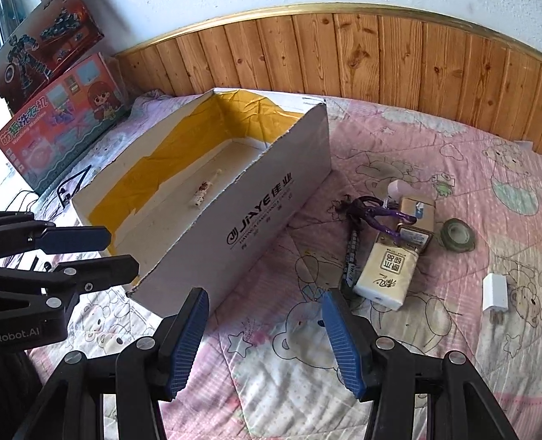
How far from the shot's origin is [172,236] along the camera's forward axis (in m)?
0.363

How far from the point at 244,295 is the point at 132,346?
0.216 metres

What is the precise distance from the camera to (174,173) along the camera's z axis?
418mm

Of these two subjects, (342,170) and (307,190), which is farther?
(342,170)

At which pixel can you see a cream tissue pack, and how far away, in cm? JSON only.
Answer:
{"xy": [386, 277], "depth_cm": 23.8}

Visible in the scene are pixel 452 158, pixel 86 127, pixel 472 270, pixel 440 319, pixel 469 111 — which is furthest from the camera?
pixel 86 127

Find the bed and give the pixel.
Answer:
(532,382)

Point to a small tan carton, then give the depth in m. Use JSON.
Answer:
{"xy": [416, 214], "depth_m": 0.255}

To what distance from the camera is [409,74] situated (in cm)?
41.7

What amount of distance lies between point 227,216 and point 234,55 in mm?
540

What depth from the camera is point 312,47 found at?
473mm

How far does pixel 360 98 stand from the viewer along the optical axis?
0.522 m

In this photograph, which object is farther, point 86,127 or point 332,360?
point 86,127

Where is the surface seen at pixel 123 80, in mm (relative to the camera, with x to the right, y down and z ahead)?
(-555, -534, 761)

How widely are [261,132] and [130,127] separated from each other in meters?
0.516

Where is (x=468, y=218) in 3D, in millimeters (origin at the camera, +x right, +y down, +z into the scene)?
(274, -4, 284)

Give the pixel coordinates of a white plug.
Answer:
(495, 293)

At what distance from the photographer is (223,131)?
464 mm

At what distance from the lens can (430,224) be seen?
0.806ft

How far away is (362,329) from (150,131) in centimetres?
39.0

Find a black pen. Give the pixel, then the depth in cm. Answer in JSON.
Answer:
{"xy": [351, 263], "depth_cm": 27.3}

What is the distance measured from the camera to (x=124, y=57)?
2.242ft

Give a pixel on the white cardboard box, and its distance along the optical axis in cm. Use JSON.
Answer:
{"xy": [265, 227], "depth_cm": 29.0}
